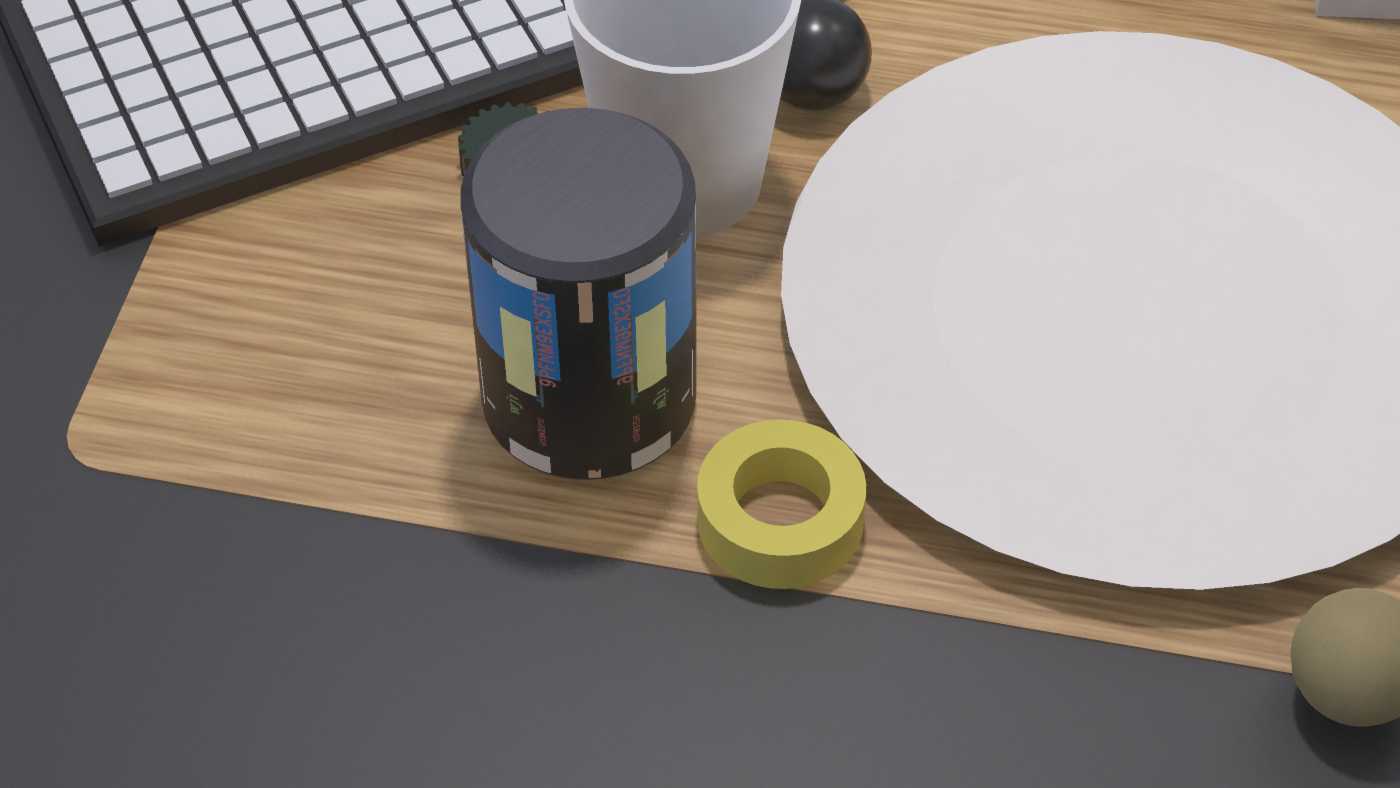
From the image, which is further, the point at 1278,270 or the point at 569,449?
the point at 1278,270

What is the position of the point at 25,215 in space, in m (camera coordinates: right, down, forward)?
(-0.248, -0.066, 0.959)

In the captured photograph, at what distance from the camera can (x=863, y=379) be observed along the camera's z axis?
2.932 feet

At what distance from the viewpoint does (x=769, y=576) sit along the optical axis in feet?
2.789

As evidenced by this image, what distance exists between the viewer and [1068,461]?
882 mm

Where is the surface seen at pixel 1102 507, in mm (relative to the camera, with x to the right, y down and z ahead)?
(133, 37, 863)

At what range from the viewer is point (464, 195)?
0.818m

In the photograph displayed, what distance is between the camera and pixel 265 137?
37.76 inches

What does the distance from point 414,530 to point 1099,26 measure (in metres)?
0.347

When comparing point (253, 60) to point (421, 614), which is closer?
point (421, 614)

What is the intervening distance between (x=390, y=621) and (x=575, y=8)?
22.0cm

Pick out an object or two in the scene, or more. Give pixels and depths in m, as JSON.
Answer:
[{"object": "cup", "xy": [693, 99], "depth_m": 0.881}]

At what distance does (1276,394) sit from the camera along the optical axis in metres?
0.900

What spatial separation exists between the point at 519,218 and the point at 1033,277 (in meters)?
0.215

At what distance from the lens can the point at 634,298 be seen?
2.663ft

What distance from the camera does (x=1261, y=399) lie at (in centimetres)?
89.9

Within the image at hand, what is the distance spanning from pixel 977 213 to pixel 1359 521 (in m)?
0.185

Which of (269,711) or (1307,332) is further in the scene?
(1307,332)
